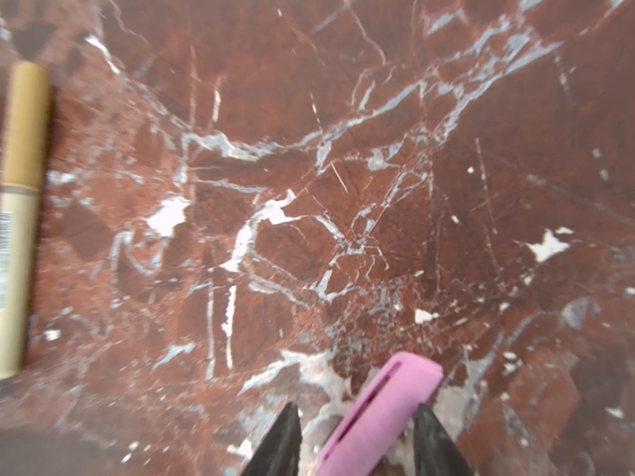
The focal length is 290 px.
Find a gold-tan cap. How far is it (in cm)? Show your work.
Pixel: (24, 131)
Opposite edges: (21, 186), (31, 63)
Size in the image = √((31 − 21)² + (186 − 63)²) = 123 px
Real size ≈ 5.7 cm
Distance = focal length × real size ÷ size in the image = 290 × 5.7 ÷ 123 = 13.4 cm
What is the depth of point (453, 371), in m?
0.106
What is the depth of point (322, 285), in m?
0.117
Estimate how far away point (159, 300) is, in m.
0.129
